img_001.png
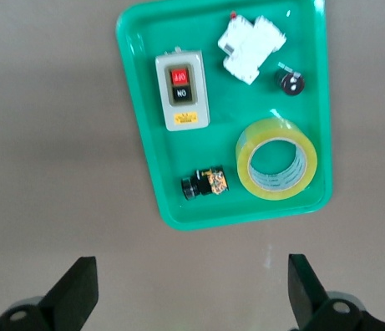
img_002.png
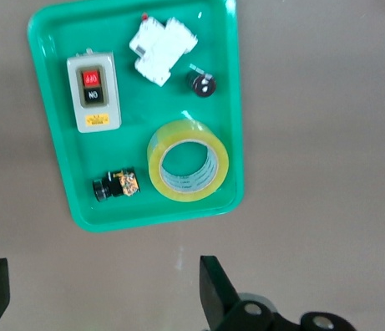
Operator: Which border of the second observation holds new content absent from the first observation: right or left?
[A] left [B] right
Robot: [B] right
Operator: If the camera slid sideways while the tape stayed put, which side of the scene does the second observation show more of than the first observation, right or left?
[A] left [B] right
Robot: [B] right
